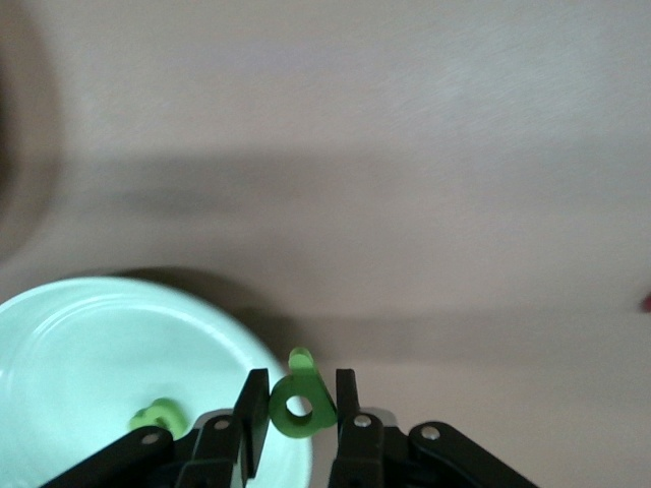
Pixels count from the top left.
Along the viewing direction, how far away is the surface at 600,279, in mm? Around 203 mm
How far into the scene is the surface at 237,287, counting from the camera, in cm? Around 21.5 cm
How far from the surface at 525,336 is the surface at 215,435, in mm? Around 174 mm
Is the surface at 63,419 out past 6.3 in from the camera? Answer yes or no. Yes
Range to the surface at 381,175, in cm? Around 19.5 cm
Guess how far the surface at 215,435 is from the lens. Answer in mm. Around 111 mm
